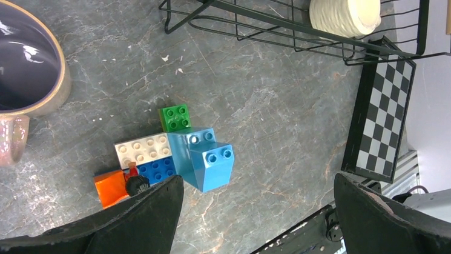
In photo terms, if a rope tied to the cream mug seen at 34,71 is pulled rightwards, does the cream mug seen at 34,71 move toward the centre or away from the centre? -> toward the centre
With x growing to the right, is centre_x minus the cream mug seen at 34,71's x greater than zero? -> yes
